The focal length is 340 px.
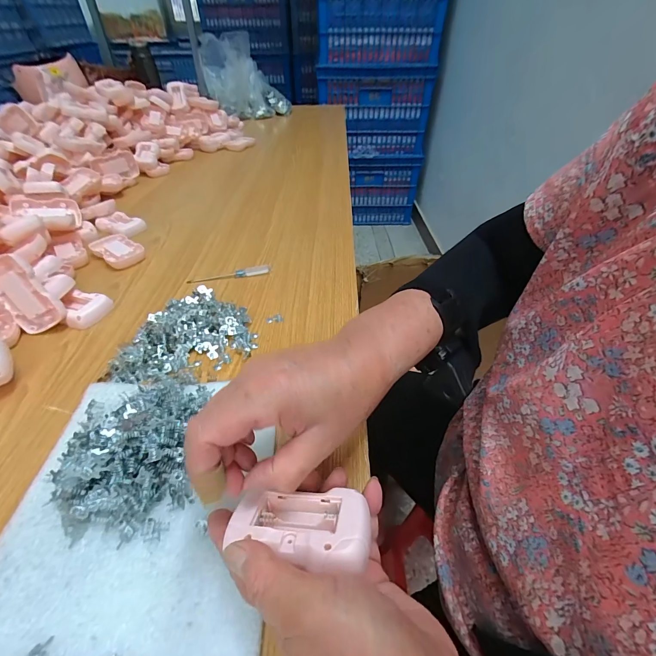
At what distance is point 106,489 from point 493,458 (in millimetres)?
297

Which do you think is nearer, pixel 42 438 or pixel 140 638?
pixel 140 638

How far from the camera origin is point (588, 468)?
0.658ft

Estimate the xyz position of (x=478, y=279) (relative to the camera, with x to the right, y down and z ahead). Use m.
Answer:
(0.173, -0.056, 0.386)

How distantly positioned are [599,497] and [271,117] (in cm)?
142.1

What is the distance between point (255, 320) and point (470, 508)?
0.303 metres

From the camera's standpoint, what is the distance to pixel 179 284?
1.620 feet

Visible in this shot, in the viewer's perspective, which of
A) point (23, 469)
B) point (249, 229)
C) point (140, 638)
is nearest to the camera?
point (140, 638)

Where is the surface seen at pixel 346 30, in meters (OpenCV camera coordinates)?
(0.074, -1.207, 1.365)

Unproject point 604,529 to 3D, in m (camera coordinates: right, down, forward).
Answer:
(0.152, 0.111, 0.185)

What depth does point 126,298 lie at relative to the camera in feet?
1.515

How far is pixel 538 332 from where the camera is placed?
0.822 feet

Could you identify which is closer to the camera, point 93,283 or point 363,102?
point 93,283

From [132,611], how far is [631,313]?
340mm

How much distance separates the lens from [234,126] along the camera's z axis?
1073 millimetres

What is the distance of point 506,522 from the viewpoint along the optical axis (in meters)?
0.249

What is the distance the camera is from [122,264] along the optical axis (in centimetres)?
51.4

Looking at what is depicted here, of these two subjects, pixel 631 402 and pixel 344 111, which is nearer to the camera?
pixel 631 402

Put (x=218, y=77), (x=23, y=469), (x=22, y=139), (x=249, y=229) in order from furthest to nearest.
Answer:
1. (x=218, y=77)
2. (x=22, y=139)
3. (x=249, y=229)
4. (x=23, y=469)

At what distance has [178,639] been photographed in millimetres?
197

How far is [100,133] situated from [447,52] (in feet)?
5.569

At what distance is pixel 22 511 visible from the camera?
0.250 m

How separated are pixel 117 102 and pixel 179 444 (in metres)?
0.952
